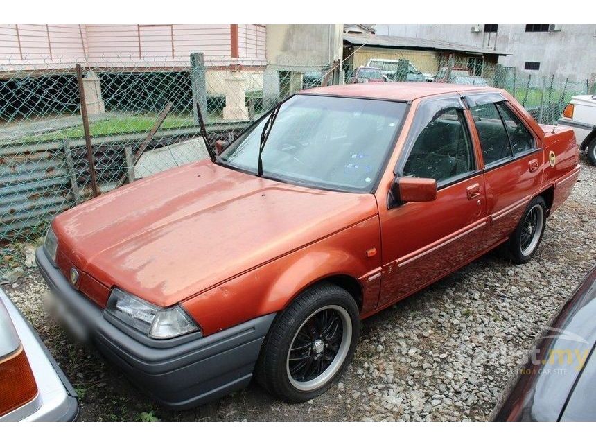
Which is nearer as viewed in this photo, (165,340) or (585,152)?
(165,340)

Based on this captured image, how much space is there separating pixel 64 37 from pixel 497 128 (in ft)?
35.9

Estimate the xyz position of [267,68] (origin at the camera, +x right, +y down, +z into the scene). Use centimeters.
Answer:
(-65, -337, 1010)

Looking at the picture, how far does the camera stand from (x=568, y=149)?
460cm

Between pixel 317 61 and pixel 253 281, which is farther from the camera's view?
pixel 317 61

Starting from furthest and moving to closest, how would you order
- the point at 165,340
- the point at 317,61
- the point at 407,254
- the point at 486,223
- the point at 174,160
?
1. the point at 317,61
2. the point at 174,160
3. the point at 486,223
4. the point at 407,254
5. the point at 165,340

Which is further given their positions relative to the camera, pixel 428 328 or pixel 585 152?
pixel 585 152

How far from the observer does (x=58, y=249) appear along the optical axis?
2.70 m

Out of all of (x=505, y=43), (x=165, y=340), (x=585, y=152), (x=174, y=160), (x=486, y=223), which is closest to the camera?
(x=165, y=340)

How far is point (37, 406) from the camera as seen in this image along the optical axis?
1.67 metres

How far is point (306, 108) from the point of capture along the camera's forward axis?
3.48 meters

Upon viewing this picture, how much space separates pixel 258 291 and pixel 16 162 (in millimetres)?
3546

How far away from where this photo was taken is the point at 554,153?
437 cm

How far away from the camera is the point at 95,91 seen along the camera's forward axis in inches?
373

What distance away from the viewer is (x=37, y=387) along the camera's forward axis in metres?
1.70

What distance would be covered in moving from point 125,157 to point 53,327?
2523mm

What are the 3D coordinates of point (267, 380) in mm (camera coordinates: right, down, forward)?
(-158, 806, 2383)

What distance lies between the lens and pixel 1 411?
1.58 metres

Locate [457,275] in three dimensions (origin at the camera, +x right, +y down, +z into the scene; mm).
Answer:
(1440, 468, 4191)

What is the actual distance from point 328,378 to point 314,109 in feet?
6.20

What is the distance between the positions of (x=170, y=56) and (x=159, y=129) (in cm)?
675

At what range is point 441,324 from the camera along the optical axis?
344 cm

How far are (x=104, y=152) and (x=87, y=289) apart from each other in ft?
10.3
